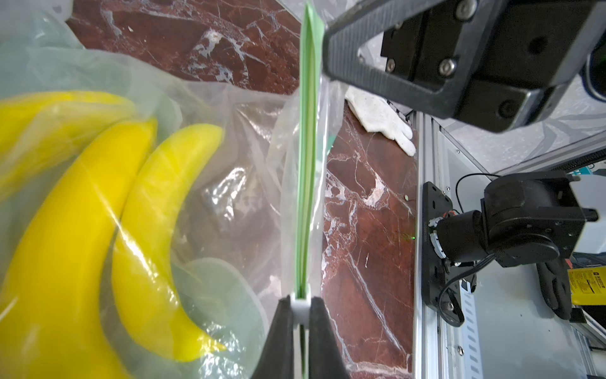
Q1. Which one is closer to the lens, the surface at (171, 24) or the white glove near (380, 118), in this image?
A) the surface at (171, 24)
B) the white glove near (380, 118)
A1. A

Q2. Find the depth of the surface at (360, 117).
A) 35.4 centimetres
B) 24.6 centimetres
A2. A

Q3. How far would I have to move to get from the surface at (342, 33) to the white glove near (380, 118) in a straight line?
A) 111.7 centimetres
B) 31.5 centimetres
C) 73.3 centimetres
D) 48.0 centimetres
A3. B

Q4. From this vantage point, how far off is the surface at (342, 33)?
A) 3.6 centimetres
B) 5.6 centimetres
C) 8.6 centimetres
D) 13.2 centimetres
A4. C

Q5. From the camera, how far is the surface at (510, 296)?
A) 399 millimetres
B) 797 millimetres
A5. A

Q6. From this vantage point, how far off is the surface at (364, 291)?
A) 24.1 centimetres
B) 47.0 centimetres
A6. A

